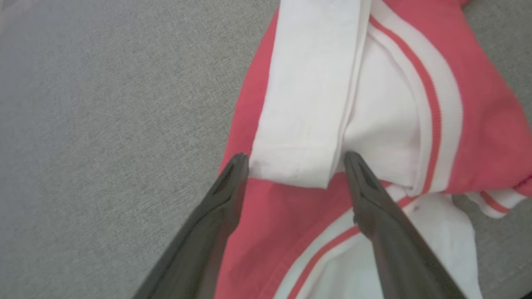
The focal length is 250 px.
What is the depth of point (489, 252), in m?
0.121
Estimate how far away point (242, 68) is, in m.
0.165
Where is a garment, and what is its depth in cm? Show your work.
Pixel: (373, 82)
Edge pixels: (231, 128), (528, 128)
Size in pixels = 528 - 231 = 297 px
Real size ≈ 13.3 cm
Distance from the camera = focal length × real size / size in pixels = 250 × 13.3 / 297 = 11.2 cm
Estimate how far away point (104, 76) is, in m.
0.189
